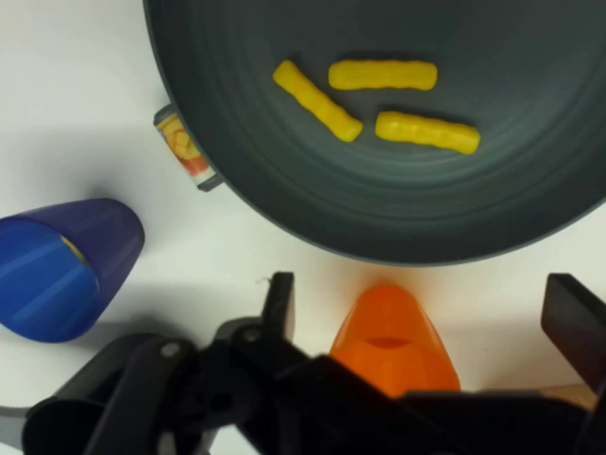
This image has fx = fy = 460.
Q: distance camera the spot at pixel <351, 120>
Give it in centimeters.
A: 25.1 centimetres
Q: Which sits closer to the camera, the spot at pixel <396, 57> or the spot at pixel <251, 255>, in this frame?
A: the spot at pixel <396, 57>
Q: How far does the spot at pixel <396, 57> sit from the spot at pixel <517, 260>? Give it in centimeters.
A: 15.4 centimetres
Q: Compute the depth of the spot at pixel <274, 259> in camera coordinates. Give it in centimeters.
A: 32.7 centimetres
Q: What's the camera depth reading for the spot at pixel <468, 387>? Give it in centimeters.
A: 34.1 centimetres
